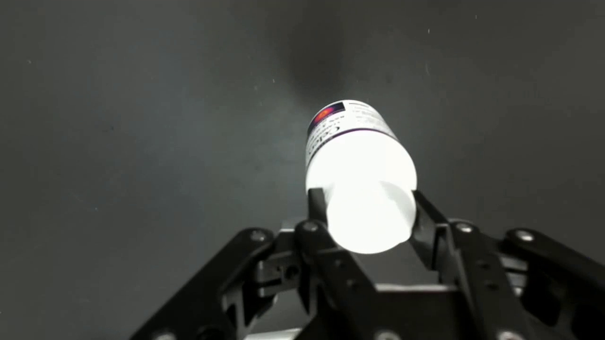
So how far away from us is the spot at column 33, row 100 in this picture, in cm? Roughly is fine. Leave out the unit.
31
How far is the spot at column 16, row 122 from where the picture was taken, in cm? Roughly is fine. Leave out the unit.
32
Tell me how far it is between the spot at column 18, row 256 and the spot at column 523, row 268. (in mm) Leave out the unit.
459
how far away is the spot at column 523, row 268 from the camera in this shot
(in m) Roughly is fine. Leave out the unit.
0.11
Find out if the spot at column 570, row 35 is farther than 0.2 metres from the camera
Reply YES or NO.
YES.
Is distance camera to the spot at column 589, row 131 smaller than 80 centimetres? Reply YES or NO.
YES.
